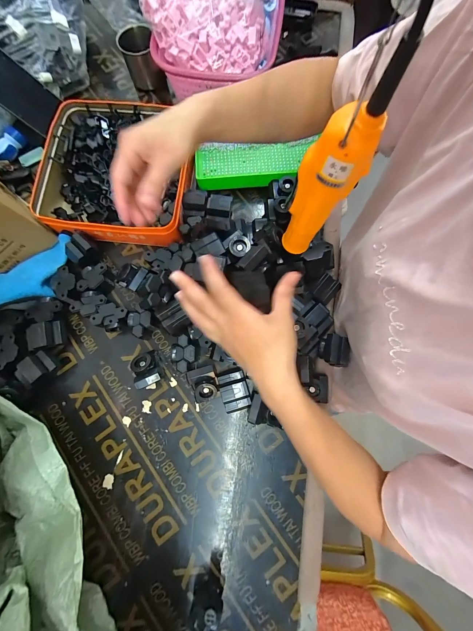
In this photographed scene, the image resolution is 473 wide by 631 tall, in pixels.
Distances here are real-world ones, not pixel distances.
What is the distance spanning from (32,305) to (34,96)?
15.78 inches

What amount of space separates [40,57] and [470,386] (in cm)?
77.9

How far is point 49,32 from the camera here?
16.78 inches

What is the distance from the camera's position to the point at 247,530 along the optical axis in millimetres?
349

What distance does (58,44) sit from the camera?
438 mm

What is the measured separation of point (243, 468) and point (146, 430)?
0.161 meters

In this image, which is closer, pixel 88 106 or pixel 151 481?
pixel 151 481

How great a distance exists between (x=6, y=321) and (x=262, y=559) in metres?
0.521

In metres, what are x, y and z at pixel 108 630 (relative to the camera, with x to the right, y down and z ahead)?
(-0.161, 0.397, 0.303)

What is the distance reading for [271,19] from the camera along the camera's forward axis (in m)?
0.477

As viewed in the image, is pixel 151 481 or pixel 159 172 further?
pixel 151 481

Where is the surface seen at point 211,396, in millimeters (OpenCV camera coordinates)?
(-37, 121, 359)

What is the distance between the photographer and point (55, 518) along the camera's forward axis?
30.0cm

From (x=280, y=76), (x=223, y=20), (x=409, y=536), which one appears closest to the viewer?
(x=409, y=536)

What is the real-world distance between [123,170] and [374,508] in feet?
1.370

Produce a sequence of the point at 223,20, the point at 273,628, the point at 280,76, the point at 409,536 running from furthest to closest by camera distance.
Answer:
the point at 223,20 > the point at 273,628 > the point at 280,76 > the point at 409,536

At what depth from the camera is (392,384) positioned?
0.228 meters

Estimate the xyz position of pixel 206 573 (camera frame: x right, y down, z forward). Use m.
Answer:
(-0.042, 0.364, 0.339)

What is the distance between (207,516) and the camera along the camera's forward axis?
35.1 centimetres

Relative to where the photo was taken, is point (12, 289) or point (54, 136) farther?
point (54, 136)

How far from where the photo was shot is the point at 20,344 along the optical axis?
1.219ft

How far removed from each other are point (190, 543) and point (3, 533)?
0.807ft

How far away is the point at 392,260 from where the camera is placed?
0.237 meters
